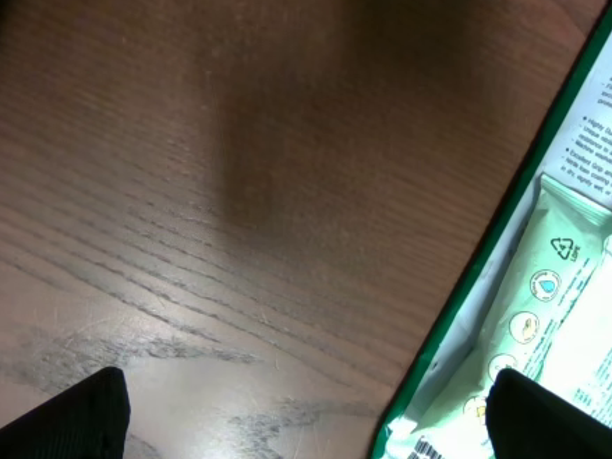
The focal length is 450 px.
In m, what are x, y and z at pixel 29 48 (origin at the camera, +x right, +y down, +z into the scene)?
(-0.110, -0.072, 0.179)

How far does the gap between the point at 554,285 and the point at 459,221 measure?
0.047m

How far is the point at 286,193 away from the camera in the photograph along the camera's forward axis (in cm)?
19.6

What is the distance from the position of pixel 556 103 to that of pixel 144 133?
18.1 cm

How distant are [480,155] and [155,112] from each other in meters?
0.142

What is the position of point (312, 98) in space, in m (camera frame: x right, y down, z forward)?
(0.003, -0.056, 0.193)

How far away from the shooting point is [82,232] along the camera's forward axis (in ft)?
0.621

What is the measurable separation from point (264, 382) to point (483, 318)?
10.2 centimetres

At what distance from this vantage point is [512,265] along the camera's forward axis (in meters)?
0.189

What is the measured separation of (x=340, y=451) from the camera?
0.214m

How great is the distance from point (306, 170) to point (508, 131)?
93 millimetres

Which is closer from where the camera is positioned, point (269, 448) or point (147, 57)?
point (147, 57)

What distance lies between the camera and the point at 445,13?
19.5 cm

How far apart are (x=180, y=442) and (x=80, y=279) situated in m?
0.087

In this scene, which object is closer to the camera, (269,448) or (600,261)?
(600,261)

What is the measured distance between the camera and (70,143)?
18.4 centimetres

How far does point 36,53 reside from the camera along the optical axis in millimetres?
179

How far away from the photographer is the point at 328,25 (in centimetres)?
19.0

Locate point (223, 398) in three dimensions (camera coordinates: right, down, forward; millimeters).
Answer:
(-37, 77, 205)

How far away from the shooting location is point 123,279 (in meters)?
0.193

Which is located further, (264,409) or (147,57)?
(264,409)
